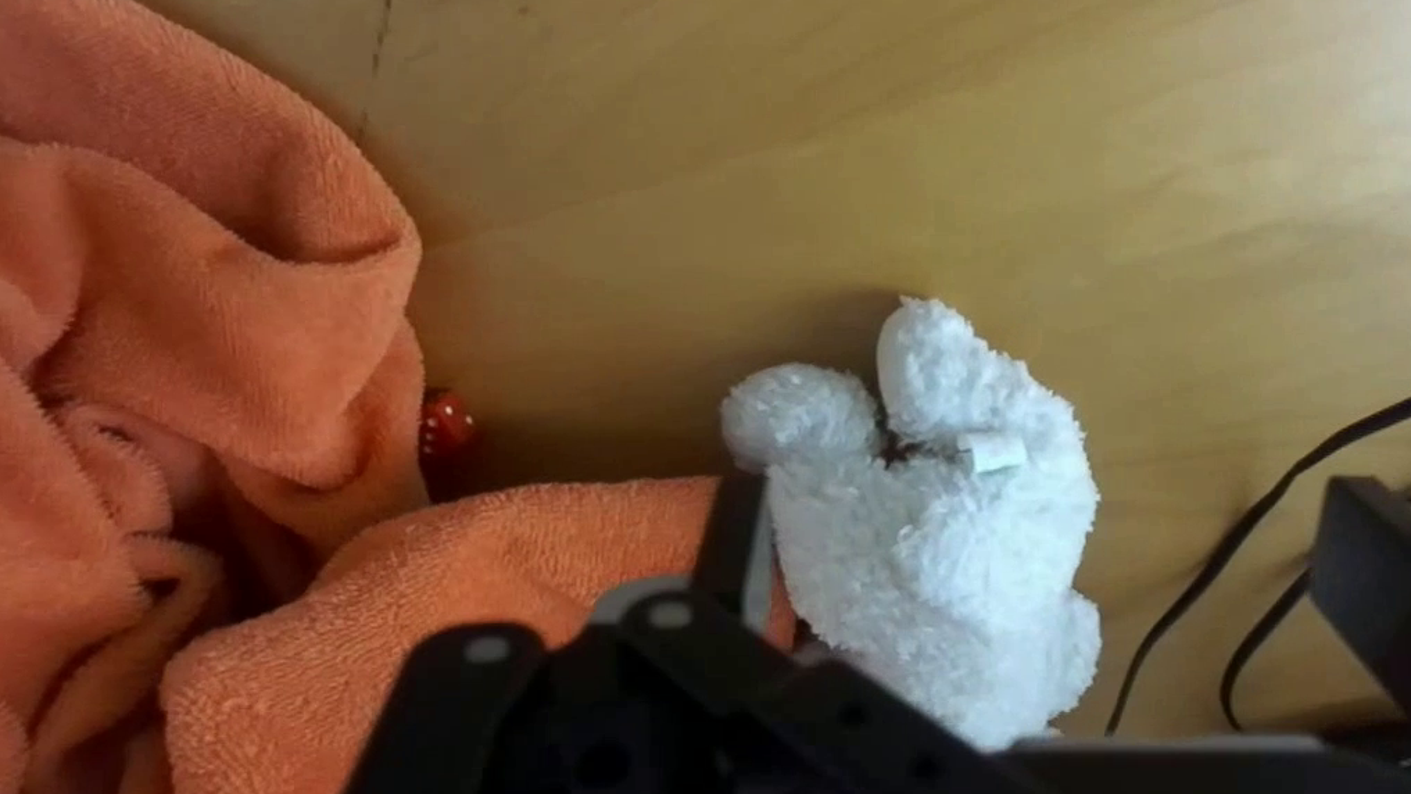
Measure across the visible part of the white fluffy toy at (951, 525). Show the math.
Physical span ≈ 9.0 cm
Edges: (789, 591), (1090, 469)
Span in the image = √((1090 − 789)² + (591 − 469)²) = 325 px
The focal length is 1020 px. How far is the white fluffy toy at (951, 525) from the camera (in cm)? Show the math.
Depth = focal length × physical span / span in the image = 1020 × 9.0 / 325 = 28.2 cm
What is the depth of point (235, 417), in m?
0.270
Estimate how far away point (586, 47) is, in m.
0.280
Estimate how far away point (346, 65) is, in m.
0.284
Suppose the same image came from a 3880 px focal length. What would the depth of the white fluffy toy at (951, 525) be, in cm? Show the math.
Depth = focal length × physical span / span in the image = 3880 × 9.0 / 325 = 107.4 cm
